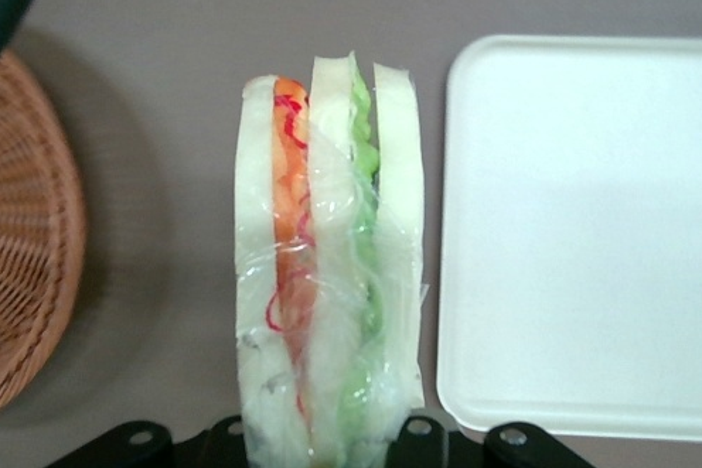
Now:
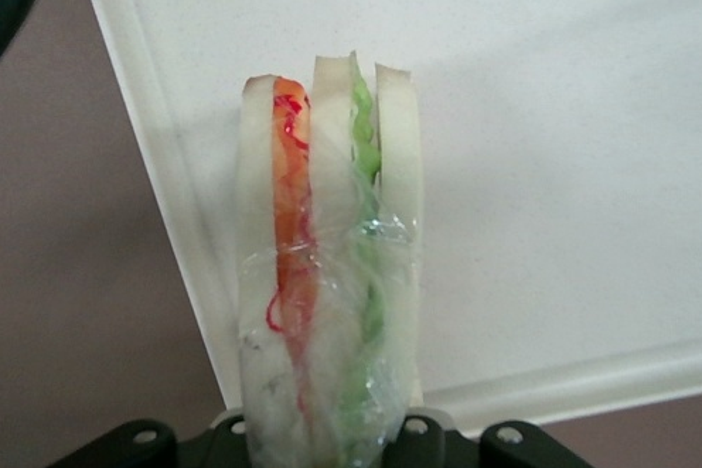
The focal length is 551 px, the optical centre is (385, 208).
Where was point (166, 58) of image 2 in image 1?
[464, 163]
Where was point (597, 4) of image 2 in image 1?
out of view
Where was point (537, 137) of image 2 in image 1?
[660, 258]
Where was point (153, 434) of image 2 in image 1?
on the gripper
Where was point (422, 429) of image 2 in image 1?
on the gripper
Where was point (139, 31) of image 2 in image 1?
[455, 146]
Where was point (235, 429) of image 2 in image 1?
on the gripper
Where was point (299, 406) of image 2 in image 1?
moved
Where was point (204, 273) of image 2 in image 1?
[444, 289]
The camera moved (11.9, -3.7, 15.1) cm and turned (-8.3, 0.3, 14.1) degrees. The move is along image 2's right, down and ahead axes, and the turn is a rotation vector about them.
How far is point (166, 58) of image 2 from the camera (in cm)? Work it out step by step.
In image 1: (464, 163)
Lens distortion: small
Without the rotation = (464, 163) rotated by (8.3, -0.3, -14.1) degrees = (439, 64)
Shift in x = 439 − 166 = 273 px
Pixels from centre = 439 − 385 = 54 px
Depth = (focal length × move right − pixels from centre × move ahead) ÷ shift = (551 × 11.9 − 54 × 15.1) ÷ 273 = (6556.9 − 815.4) ÷ 273 = 5741.5 ÷ 273 = 21.0 cm
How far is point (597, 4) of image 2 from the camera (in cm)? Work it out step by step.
In image 1: out of view, so can't triangulate
Depth by eye ≈ 20.3 cm
